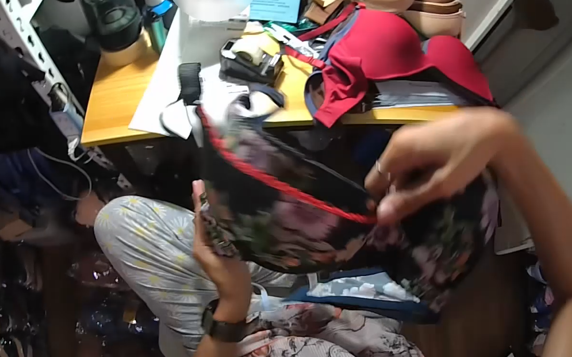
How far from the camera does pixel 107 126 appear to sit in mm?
394

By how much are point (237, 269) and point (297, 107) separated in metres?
0.267

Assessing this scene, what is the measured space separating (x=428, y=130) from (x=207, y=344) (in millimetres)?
309

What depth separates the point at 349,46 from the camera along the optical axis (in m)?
0.450

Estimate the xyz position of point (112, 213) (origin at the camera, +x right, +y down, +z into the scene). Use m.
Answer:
(-0.269, 0.052, 0.399)

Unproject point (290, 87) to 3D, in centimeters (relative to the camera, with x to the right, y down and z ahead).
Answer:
(0.8, -14.7, 46.0)

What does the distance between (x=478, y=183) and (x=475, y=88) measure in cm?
38.4

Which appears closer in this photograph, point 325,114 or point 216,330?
point 216,330

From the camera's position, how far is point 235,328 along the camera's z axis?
0.297 metres

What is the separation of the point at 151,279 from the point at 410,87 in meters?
0.565

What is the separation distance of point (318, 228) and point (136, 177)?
532mm

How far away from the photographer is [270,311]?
43.7cm

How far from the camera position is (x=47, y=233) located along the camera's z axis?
692mm

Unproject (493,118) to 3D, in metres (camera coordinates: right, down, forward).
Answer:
(0.144, -0.044, 0.165)

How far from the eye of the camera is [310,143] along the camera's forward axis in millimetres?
449

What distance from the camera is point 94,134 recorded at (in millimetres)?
387

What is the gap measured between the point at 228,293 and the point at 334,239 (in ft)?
0.597

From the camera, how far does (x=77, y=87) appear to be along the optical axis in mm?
458

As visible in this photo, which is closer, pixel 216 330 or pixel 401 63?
pixel 216 330

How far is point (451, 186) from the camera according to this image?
7.21 inches
